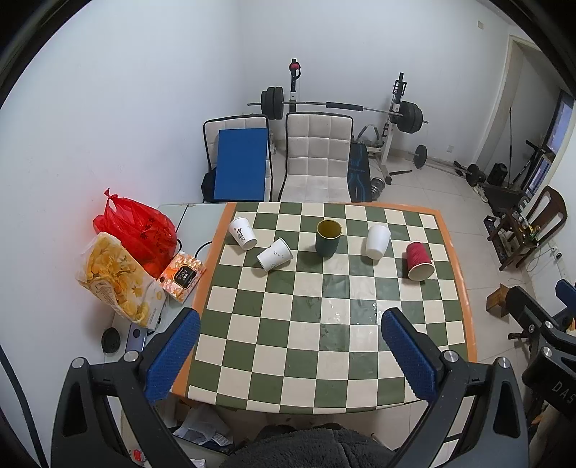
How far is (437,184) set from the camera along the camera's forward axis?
6.919ft

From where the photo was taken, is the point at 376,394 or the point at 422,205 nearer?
the point at 376,394

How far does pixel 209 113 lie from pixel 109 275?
1231 millimetres

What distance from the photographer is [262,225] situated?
2.511 feet

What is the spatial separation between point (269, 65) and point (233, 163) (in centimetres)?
133.3

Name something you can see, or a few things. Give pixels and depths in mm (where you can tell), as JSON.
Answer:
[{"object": "printed white cup", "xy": [243, 233], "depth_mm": 670}, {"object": "plain white cup", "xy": [377, 241], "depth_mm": 640}, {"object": "checkered bench", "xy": [324, 378], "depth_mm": 474}, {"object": "red cup", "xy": [418, 260], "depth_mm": 579}, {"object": "green cup", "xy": [328, 237]}]

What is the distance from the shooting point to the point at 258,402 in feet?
1.434

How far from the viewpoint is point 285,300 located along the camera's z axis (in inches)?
23.76

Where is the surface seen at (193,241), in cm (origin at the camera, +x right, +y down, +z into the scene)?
(-33.9, -1.1, 73.1)

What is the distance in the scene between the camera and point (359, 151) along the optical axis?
6.588ft

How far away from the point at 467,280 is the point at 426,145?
1758 mm

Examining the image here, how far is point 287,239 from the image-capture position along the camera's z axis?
0.728 meters

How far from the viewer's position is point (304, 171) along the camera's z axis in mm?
1398

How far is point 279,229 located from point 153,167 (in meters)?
0.602

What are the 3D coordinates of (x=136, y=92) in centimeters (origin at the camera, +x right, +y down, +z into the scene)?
(-56.7, -56.6, 52.3)

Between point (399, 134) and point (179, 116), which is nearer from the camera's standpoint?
point (179, 116)

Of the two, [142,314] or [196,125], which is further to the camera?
[196,125]

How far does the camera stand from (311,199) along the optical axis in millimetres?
1271
